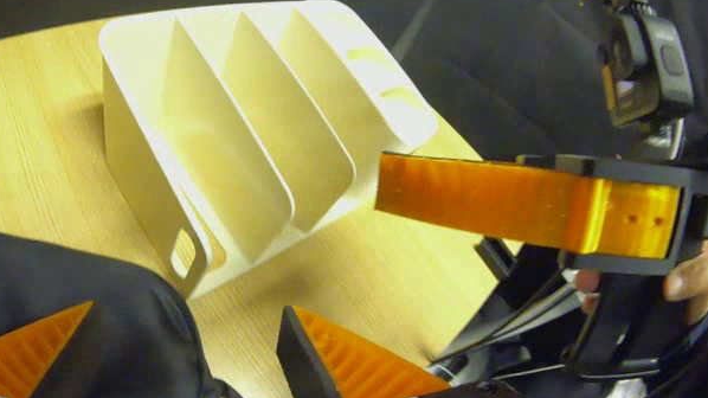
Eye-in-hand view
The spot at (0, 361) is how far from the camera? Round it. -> 0.06 m from the camera.
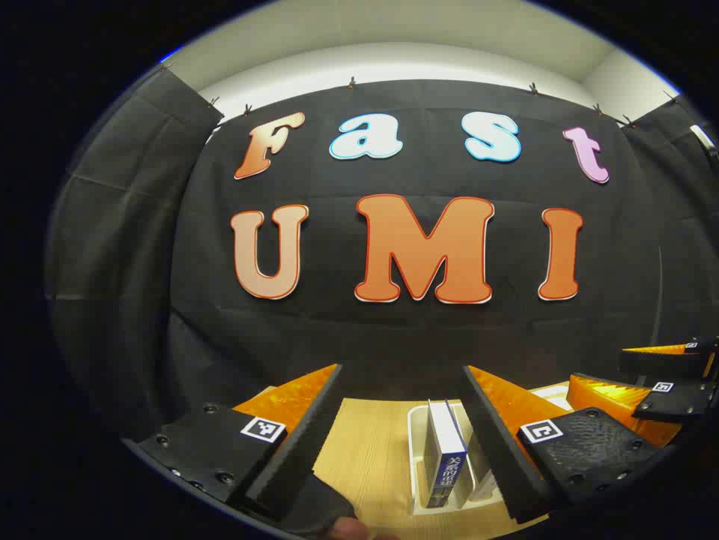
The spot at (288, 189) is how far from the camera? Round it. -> 0.73 m from the camera.
